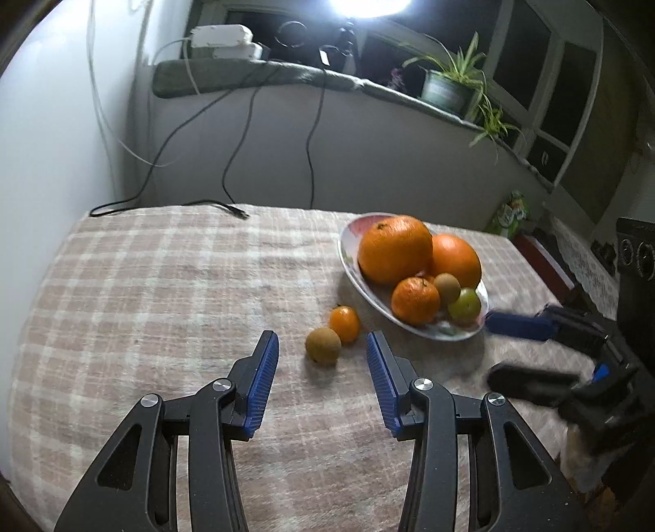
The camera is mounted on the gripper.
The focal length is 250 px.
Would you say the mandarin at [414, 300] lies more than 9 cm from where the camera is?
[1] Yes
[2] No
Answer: [1]
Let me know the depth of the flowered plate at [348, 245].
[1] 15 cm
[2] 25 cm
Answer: [2]
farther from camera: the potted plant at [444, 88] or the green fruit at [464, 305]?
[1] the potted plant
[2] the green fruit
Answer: [1]
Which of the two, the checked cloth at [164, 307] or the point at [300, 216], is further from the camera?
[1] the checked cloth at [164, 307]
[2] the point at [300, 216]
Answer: [2]
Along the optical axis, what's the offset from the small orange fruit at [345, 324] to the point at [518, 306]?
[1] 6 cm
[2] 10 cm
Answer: [2]
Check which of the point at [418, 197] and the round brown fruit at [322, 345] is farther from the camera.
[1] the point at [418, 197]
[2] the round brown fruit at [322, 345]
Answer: [1]
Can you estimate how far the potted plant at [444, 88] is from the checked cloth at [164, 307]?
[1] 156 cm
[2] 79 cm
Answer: [2]
